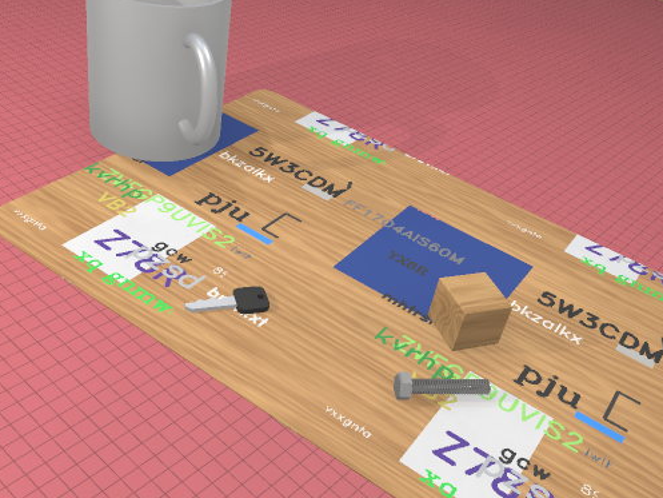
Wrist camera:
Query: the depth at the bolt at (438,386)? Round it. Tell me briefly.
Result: Maybe 39 centimetres.
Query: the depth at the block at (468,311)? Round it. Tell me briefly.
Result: Maybe 40 centimetres.
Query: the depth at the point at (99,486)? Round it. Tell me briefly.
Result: Maybe 32 centimetres.
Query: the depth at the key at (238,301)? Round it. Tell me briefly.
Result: Maybe 42 centimetres.
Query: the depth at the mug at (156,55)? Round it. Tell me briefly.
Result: Maybe 48 centimetres.
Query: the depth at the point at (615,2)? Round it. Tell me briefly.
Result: Maybe 100 centimetres.
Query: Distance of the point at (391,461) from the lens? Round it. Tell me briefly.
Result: It's roughly 36 centimetres from the lens.
